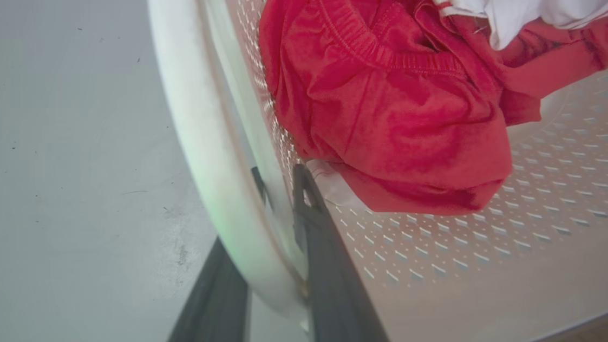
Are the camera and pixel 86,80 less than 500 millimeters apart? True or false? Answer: true
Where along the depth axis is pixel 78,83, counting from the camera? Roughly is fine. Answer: The z-distance from the camera to pixel 78,83 is 216 millimeters.
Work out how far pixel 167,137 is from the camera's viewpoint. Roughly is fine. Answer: From the viewpoint of this photo, pixel 167,137 is 217 millimeters away.
